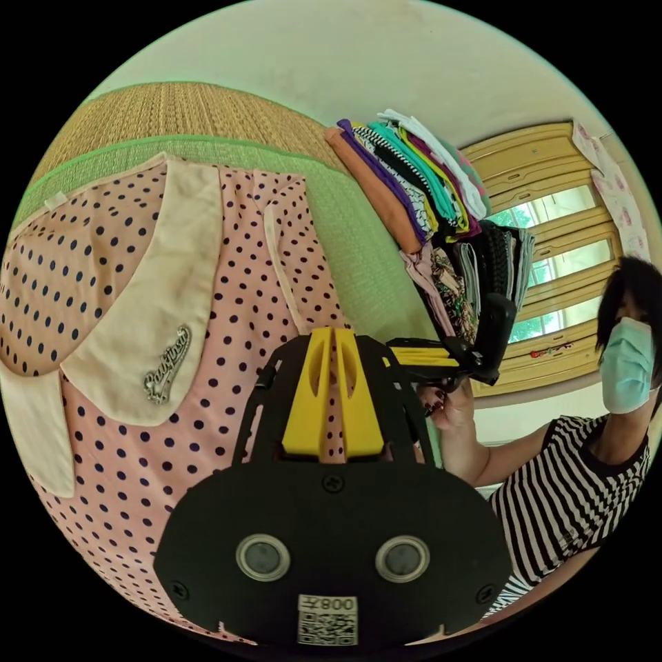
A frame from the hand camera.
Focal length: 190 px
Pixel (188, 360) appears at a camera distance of 16.6 centimetres.
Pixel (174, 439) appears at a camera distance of 13.8 centimetres.
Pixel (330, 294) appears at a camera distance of 32.4 centimetres.
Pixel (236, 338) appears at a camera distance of 20.9 centimetres.
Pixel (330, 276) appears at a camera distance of 33.3 centimetres.
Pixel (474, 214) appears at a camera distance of 46.9 centimetres.
